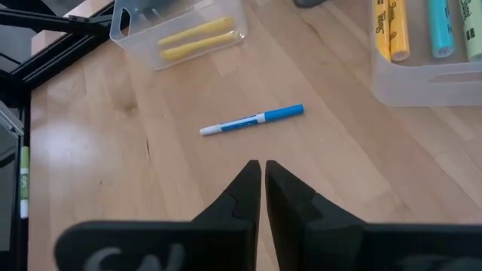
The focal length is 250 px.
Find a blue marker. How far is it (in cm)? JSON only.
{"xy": [275, 115], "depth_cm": 30.0}
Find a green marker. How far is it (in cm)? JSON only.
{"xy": [25, 150], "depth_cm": 44.0}
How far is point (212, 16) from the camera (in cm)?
33.6
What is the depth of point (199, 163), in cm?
31.7
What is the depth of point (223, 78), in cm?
35.9
